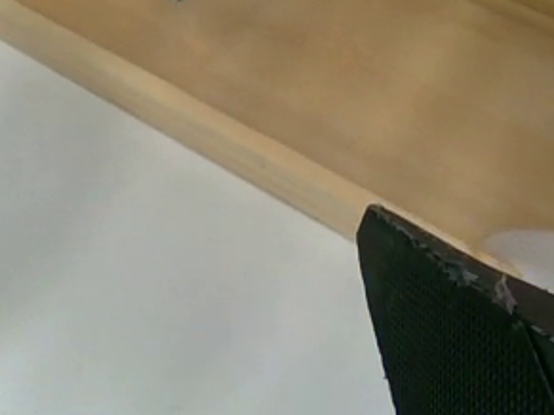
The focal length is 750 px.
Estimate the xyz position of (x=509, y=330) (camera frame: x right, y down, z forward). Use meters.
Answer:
(0.027, 0.014, 0.098)

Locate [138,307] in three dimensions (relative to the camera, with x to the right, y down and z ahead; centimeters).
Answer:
(-9.3, 6.7, 50.2)

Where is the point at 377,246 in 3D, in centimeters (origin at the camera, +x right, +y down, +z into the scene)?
(1.8, 0.7, 14.5)

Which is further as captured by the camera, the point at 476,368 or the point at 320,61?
the point at 320,61

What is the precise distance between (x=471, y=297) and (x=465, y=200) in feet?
1.437

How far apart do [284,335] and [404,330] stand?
37.2cm

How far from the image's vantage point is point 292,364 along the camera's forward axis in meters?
0.493

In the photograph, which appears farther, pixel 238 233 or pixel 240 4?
pixel 240 4

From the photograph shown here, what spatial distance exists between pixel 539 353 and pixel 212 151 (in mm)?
448

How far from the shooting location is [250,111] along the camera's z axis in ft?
1.830

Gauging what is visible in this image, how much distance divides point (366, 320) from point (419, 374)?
0.381m

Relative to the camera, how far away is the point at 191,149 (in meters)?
0.546

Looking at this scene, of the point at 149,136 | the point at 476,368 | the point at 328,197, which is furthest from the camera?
the point at 149,136

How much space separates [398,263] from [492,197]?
1.376 feet

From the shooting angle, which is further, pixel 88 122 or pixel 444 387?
pixel 88 122

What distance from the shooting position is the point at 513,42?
0.584 metres

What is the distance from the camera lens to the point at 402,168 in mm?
543

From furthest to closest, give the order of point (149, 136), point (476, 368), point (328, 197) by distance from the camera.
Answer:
point (149, 136), point (328, 197), point (476, 368)

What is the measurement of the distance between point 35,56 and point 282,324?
0.284m

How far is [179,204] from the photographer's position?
20.95 inches

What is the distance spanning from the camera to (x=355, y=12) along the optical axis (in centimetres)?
59.4

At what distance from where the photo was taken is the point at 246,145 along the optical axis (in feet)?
1.626

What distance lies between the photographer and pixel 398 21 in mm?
591
